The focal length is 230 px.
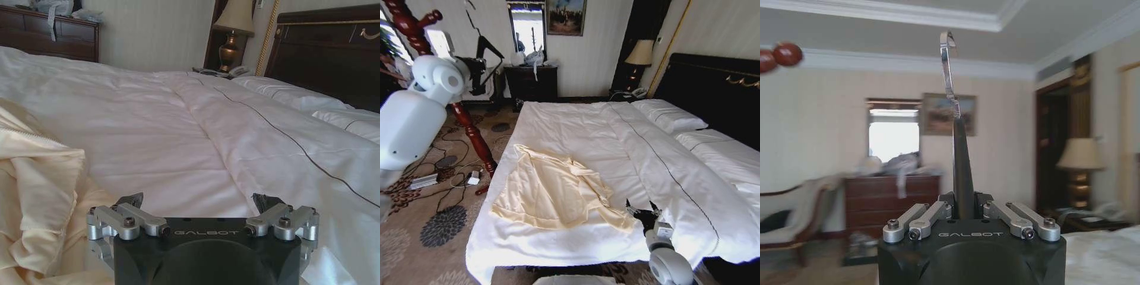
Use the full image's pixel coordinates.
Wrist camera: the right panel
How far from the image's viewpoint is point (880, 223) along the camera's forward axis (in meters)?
2.80

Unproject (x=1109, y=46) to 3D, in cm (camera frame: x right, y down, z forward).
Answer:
(160.5, -100.8, 235.5)

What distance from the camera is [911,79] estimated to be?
3.35 meters

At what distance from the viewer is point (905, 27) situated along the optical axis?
245.9cm

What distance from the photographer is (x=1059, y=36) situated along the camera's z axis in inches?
106.37

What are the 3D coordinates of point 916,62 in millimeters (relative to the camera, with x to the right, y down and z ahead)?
(-502, -1199, 3363)

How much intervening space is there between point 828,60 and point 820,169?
1.48 m

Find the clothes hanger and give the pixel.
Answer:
(960,160)

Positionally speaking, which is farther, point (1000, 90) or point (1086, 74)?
point (1000, 90)

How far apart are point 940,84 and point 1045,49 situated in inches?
59.18

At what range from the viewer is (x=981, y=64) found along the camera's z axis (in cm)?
356.1

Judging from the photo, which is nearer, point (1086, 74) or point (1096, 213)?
point (1096, 213)

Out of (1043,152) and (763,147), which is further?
(1043,152)

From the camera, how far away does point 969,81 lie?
352.7cm

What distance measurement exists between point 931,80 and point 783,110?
2.01m

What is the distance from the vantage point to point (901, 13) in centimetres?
233.4

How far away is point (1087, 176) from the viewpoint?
2444 millimetres

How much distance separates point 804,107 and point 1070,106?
341.9cm
